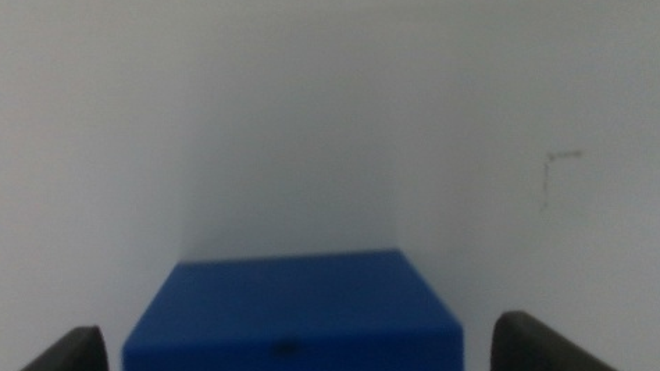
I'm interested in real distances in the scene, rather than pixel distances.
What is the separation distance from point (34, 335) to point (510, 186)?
12.1cm

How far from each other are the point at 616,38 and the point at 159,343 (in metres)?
0.124

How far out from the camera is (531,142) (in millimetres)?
154

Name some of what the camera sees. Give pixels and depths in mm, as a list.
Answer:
- blue cube [292, 361]: 105 mm

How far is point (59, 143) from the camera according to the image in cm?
14.5

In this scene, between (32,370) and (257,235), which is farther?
(257,235)

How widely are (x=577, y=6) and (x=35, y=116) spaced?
12.9 cm

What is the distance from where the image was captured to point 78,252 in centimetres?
14.7

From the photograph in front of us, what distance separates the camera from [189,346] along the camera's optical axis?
0.104 m

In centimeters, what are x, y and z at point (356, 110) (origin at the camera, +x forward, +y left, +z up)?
(15.0, -0.6, 1.8)

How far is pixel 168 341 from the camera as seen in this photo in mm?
105

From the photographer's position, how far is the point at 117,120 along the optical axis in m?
0.145

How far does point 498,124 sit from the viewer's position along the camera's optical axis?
0.503 feet

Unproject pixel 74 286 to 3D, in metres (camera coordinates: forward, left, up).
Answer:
(0.148, 0.062, -0.024)

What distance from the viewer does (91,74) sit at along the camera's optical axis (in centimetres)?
14.4

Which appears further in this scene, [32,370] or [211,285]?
[211,285]

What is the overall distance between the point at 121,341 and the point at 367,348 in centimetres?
7.1

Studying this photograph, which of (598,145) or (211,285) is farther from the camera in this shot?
(598,145)
